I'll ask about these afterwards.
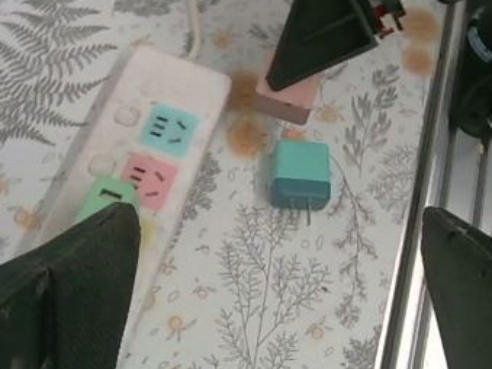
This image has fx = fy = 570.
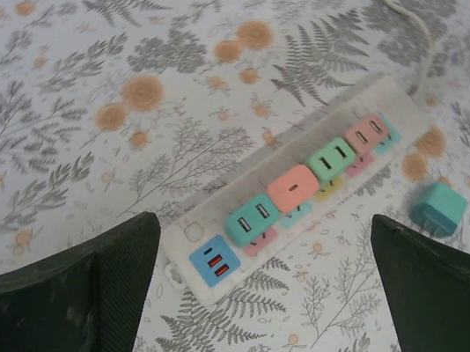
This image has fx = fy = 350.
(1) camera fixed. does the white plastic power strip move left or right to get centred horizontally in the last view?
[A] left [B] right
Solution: A
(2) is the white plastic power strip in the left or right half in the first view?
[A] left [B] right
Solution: A
